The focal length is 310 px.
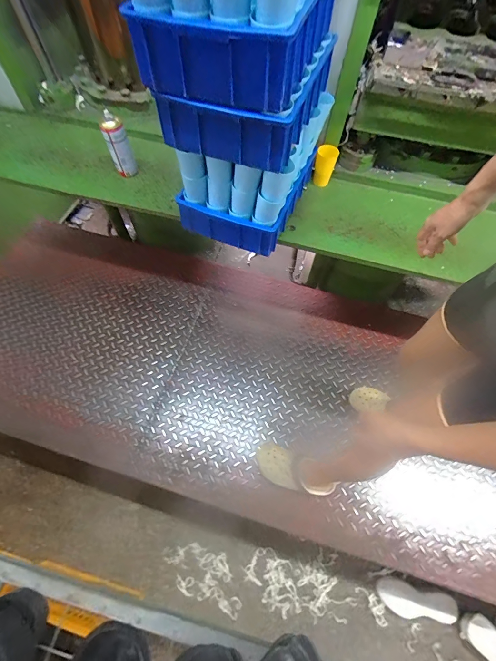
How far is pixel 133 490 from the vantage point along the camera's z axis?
130.1cm

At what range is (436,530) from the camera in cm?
90.5

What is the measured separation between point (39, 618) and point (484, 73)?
1368 millimetres

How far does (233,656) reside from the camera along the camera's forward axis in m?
0.487

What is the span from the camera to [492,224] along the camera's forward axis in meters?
0.767

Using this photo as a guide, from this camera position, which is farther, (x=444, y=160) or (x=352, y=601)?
(x=352, y=601)

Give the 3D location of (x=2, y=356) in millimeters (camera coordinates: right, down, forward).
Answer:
(-858, 91, 1070)

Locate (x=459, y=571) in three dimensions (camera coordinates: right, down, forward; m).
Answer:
(0.585, 0.669, 0.847)

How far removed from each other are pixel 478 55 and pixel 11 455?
196.8cm

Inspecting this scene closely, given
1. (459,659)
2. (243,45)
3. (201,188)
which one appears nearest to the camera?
(243,45)

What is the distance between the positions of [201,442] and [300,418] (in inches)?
13.24

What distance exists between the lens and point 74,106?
101.4 cm

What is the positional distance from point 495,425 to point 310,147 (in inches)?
29.49

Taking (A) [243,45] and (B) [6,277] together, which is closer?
(A) [243,45]

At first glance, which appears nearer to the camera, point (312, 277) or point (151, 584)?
point (151, 584)

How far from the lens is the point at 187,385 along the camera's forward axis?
3.546 ft

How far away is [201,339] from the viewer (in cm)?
115.1

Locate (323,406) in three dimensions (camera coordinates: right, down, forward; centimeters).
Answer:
(25.8, 26.1, 104.7)

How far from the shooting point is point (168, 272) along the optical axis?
1.351 m

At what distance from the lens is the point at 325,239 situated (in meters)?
0.861

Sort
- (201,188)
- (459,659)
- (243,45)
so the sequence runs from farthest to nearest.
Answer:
(459,659) → (201,188) → (243,45)

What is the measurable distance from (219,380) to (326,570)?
860mm

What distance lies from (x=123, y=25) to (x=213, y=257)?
941mm
